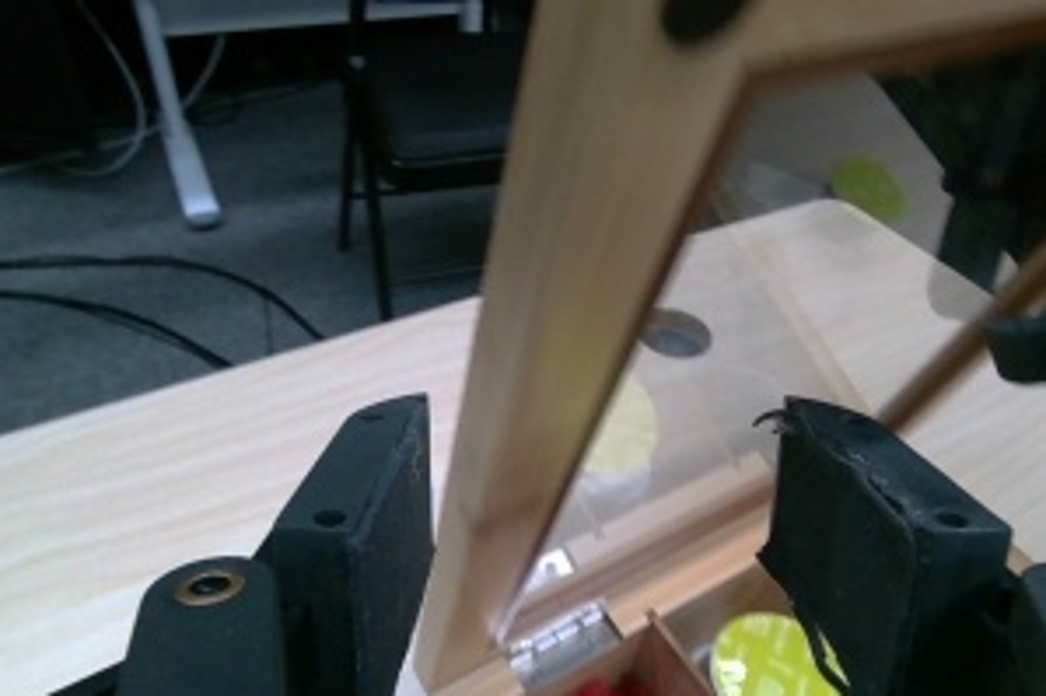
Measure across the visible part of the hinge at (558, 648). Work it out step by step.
Actual size ≈ 3.6 cm
Edge pixels: (515, 672), (607, 622)
Apparent size = √((607 - 515)² + (672 - 622)²) = 105 px
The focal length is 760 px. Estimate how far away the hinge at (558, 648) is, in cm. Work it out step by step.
Depth = focal length · actual size / apparent size = 760 · 3.6 / 105 = 26.1 cm
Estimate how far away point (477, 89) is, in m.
1.20
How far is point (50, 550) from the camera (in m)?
0.34
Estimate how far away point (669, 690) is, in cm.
26.6
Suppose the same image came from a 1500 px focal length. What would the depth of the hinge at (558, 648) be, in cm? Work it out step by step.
Depth = focal length · actual size / apparent size = 1500 · 3.6 / 105 = 51.4 cm
